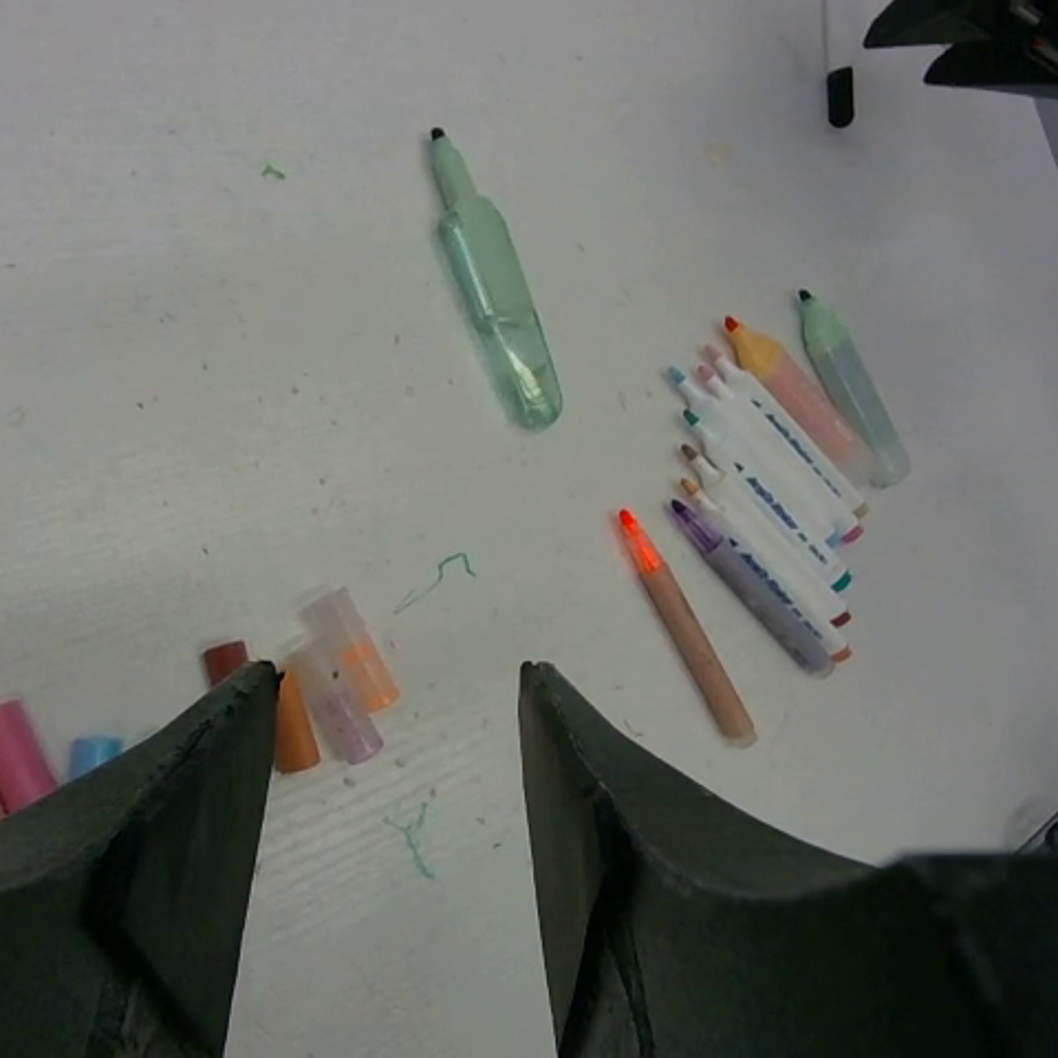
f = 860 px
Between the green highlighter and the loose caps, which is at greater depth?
green highlighter
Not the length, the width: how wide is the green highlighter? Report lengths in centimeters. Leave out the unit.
2.6
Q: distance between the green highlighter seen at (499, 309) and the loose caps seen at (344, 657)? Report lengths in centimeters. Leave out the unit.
13.8
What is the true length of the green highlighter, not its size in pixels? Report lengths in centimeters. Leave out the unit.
11.9
